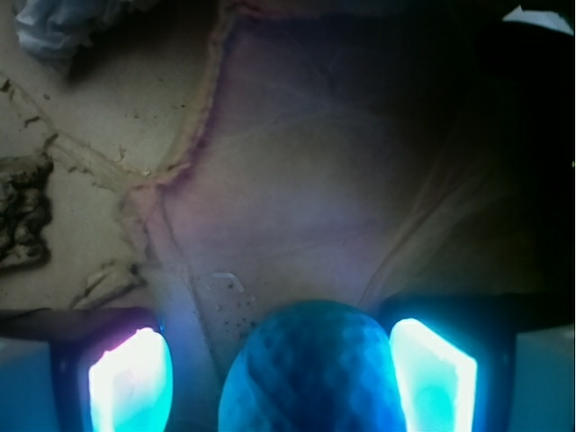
Prompt: What is the distance between the camera and the spot at [433, 114], in centimeters? Round it. Just the number.
Response: 7

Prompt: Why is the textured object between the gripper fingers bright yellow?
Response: It isn't yellow; it looks blue in this photo.

Prompt: Could you tell me how far apart the spot at [297, 180] and the spot at [387, 82] really are, in centimeters? Round it. Just the number.
Response: 3

Prompt: What depth does the camera see the spot at [297, 180] at, in centimeters? Round it. Just the number.
Response: 7

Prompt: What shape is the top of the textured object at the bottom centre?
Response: Its top is rounded, like a dome.

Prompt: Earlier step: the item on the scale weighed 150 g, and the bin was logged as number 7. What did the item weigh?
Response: The item weighed 150 g.

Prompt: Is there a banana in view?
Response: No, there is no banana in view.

Prompt: Depth of the spot at [318, 157] from the viewer, in centimeters? Round it. Just the number.
Response: 7

